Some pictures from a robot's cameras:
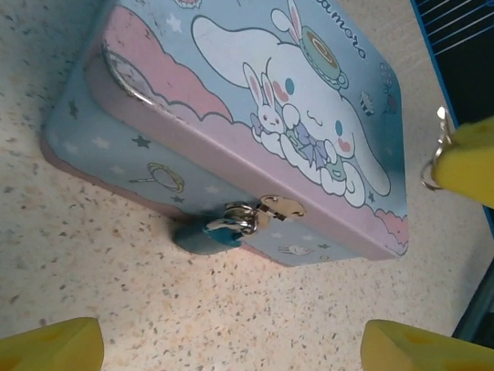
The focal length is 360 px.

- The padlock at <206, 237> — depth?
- 16.9 cm
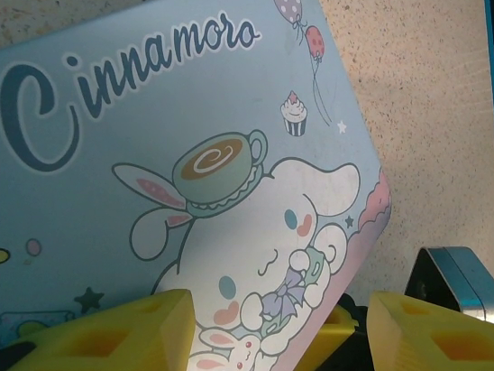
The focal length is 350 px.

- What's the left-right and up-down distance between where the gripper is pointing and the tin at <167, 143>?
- 3.1 cm left / 3.8 cm up
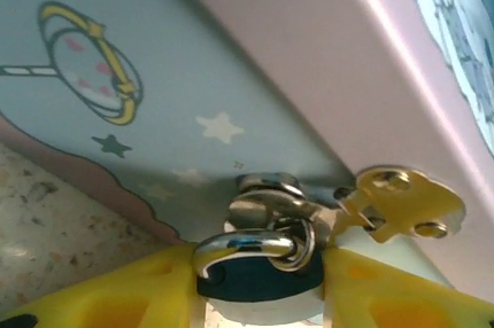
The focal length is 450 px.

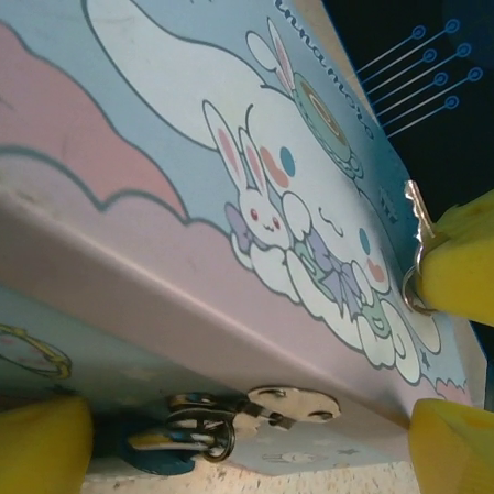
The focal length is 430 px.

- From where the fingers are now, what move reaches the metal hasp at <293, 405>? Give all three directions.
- 0.8 cm right / 1.2 cm up / 0.7 cm back
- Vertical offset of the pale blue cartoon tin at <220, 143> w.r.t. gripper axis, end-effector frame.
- 5.8 cm up
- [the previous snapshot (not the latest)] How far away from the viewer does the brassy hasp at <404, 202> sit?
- 6.8 cm
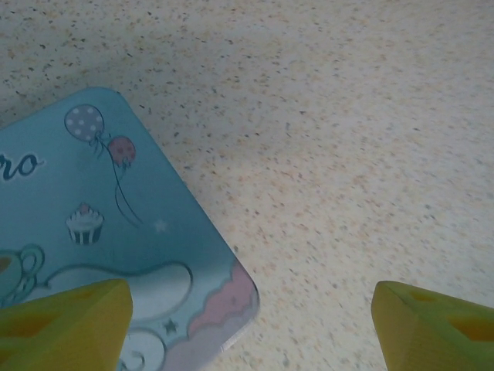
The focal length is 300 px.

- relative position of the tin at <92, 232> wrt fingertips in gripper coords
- 6.5 cm left / 0.0 cm up / 3.2 cm forward
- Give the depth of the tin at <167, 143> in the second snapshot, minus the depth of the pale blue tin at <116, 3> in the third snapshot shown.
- 4.5 cm
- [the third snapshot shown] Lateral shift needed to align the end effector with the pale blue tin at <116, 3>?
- 1.7 cm left
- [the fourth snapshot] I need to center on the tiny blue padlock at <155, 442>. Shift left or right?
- left
